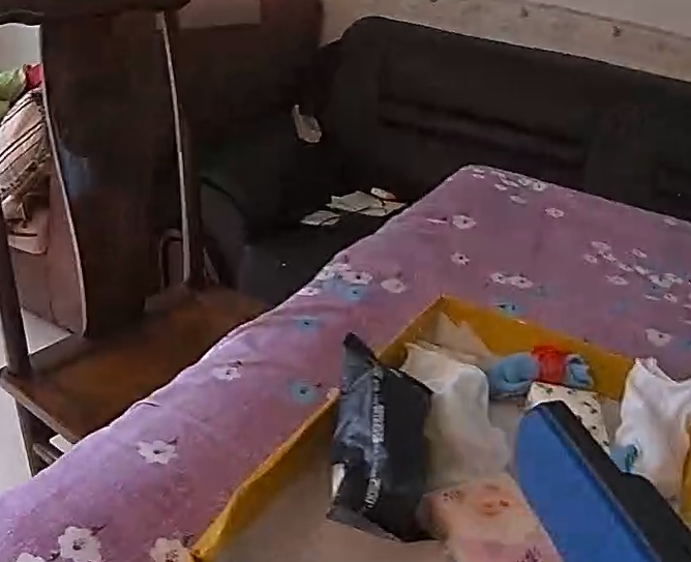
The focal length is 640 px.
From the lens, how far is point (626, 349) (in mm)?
529

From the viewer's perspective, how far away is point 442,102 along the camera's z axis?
5.676 ft

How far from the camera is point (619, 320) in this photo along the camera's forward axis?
580mm

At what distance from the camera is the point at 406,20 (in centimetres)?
192.4

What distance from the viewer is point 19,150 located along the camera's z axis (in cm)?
137.8

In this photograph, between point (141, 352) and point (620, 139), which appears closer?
point (141, 352)

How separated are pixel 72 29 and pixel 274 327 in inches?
21.32

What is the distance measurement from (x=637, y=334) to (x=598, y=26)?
147.0cm

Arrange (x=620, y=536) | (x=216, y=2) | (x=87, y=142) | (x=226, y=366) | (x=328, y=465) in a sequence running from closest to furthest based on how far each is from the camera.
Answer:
(x=620, y=536) → (x=328, y=465) → (x=226, y=366) → (x=87, y=142) → (x=216, y=2)

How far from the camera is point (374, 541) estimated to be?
1.084 feet

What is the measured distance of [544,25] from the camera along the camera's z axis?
1.755 meters

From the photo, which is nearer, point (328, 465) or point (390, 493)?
point (390, 493)

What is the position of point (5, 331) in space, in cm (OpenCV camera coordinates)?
(-45.1, 7.7, 76.5)

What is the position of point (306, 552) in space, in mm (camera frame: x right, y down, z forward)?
(-17, 145, 318)

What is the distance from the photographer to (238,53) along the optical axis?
1.604m

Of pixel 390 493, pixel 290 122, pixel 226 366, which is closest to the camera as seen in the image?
pixel 390 493

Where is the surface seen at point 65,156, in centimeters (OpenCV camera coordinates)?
(-37.6, -16.5, 78.7)

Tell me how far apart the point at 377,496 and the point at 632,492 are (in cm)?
23.4

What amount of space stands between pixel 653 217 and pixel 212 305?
0.706 metres

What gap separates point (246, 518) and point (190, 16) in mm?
1381

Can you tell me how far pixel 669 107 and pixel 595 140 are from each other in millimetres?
244

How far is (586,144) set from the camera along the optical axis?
160.4 centimetres

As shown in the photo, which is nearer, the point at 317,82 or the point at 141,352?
the point at 141,352
